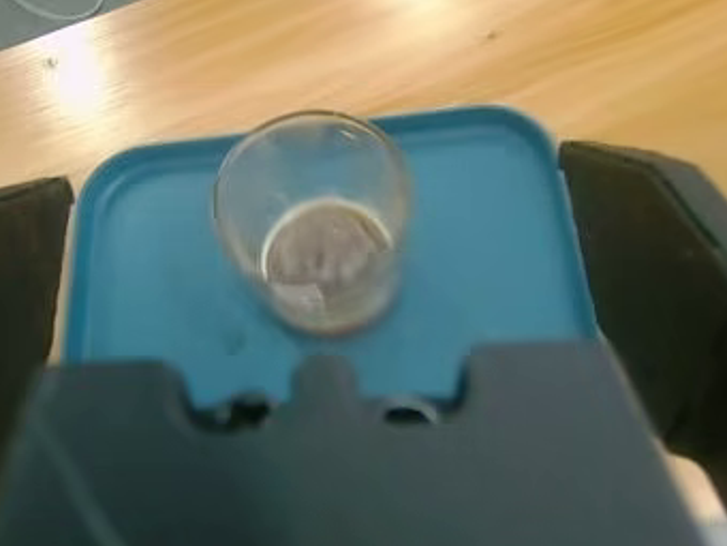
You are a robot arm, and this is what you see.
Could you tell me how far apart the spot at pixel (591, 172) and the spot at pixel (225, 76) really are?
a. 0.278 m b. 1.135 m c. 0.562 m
a. 0.278 m
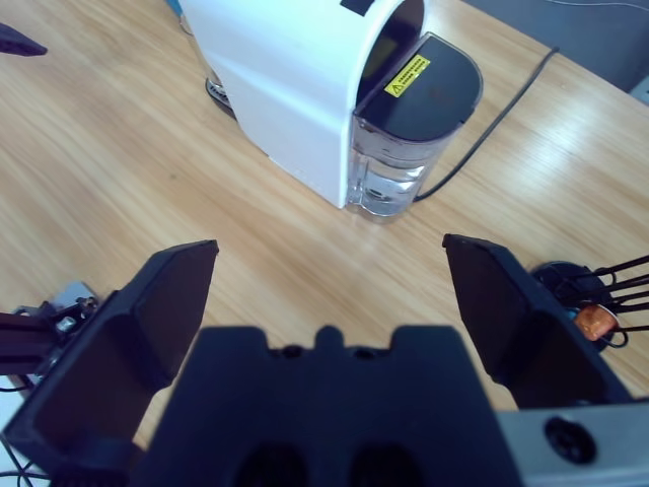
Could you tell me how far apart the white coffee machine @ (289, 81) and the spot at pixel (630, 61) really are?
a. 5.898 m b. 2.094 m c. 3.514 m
b. 2.094 m
